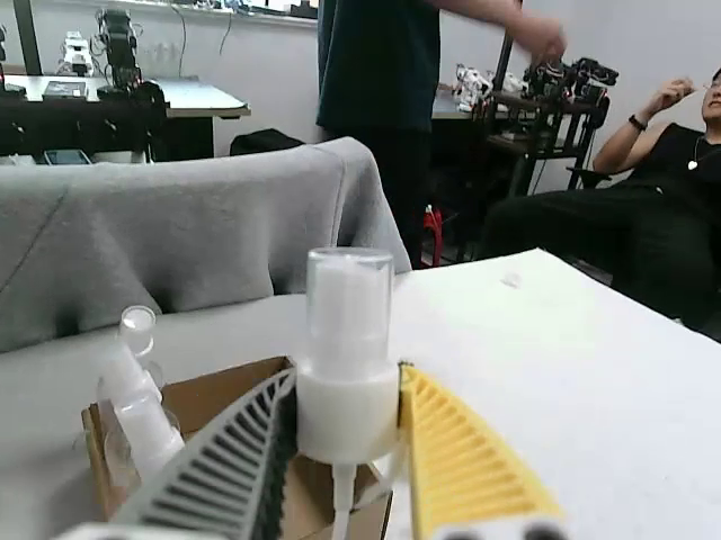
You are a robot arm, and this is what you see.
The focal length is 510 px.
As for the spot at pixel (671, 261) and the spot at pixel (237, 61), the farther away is the spot at pixel (237, 61).
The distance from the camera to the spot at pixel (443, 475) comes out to ninety millimetres.
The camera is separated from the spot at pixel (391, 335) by five hundred fifty-four millimetres.
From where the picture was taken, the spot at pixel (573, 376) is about five hundred nineteen millimetres away.
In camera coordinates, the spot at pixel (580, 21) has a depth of two thousand four hundred thirty-nine millimetres.
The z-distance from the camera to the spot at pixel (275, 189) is four hundred ninety millimetres.
